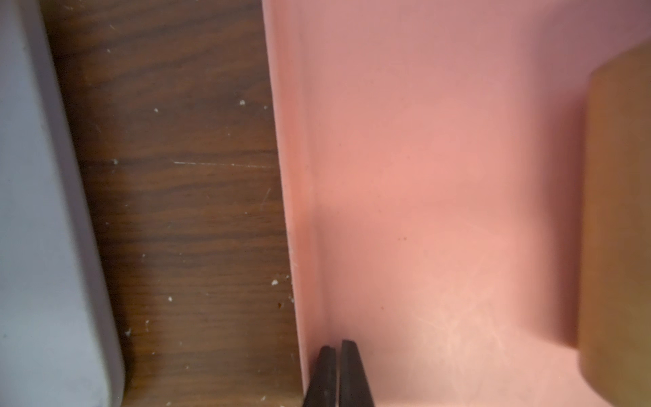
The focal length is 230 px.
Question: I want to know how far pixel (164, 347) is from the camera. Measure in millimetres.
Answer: Relative to the camera, pixel (164, 347) sits at a depth of 108 millimetres.

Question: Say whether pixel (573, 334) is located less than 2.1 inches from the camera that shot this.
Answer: no

